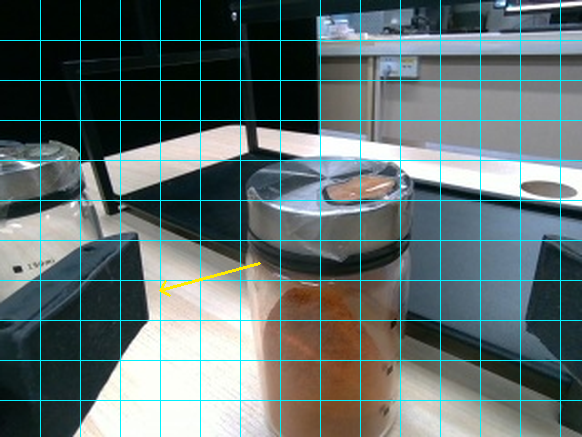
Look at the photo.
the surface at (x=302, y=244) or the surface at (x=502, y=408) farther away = surface at (x=502, y=408)
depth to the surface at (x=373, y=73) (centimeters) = 167.0
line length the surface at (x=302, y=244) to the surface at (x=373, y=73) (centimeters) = 169.4
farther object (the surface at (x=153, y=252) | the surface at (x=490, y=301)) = surface at (x=153, y=252)
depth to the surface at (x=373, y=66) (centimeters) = 166.1
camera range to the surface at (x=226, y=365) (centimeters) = 22.6
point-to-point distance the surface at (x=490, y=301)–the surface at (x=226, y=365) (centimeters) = 16.5
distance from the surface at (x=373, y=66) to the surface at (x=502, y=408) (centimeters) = 166.4
